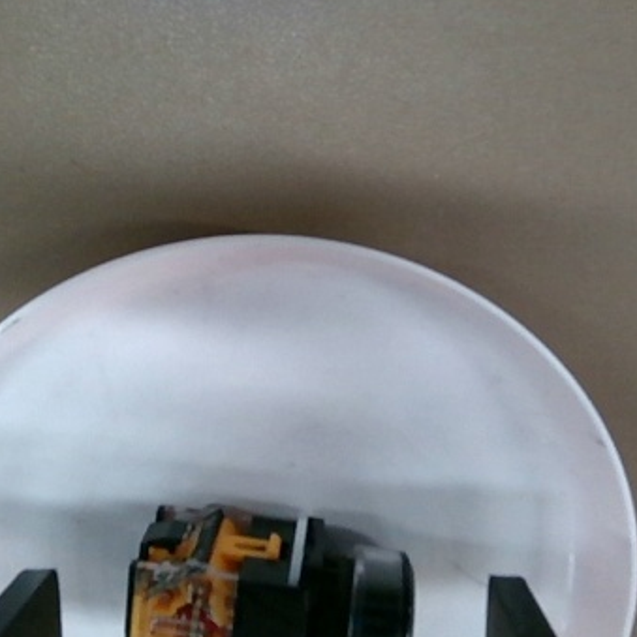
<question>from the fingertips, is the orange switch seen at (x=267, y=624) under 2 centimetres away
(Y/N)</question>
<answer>Y</answer>
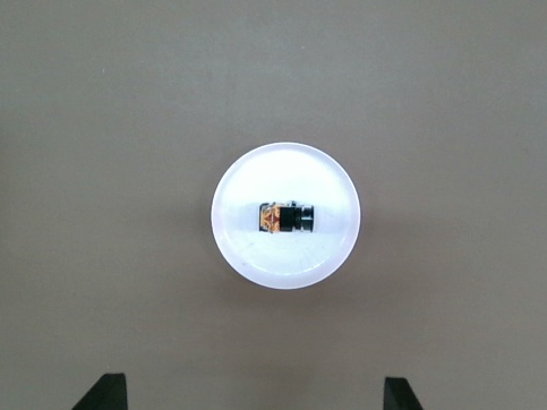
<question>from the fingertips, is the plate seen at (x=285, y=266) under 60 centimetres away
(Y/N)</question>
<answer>Y</answer>
